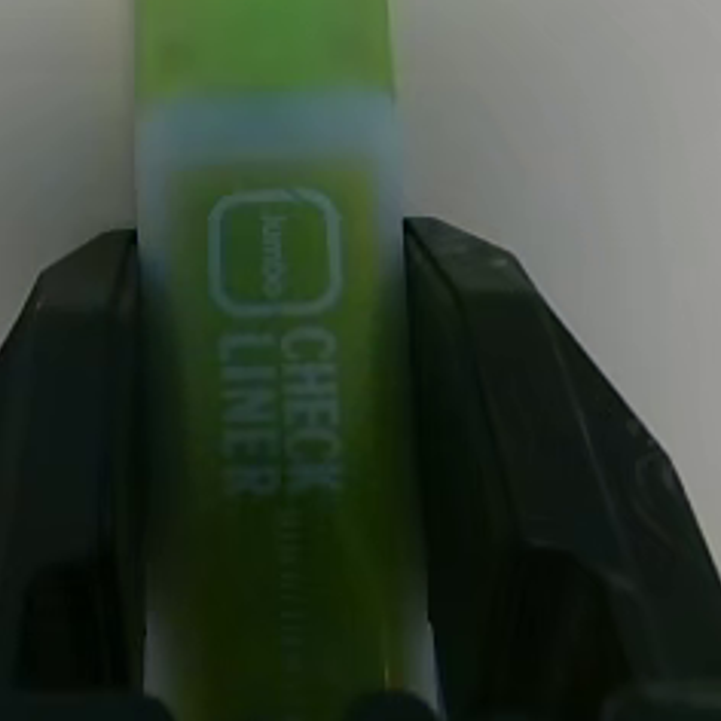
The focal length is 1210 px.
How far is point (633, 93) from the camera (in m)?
0.122
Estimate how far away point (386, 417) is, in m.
0.105
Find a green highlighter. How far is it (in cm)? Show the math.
Pixel: (267, 126)
Edges: (145, 275), (402, 267)
Span in pixels = √((402 - 145)² + (275 - 267)²) = 257 px
Physical span ≈ 2.3 cm
Distance from the camera = focal length × physical span / span in pixels = 1210 × 2.3 / 257 = 10.8 cm
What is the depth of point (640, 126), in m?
0.121
